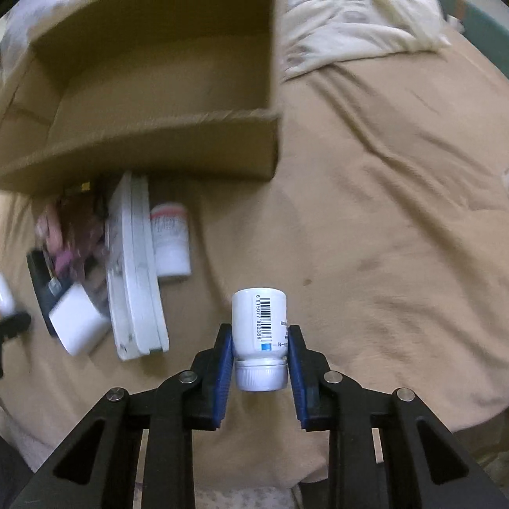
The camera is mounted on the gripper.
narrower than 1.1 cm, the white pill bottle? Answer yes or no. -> No
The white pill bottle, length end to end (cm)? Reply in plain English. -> Maybe 5.0 cm.
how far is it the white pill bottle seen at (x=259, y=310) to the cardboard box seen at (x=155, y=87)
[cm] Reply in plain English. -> My estimate is 22.9 cm.
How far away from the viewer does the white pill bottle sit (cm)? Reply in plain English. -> About 11.4 cm from the camera.
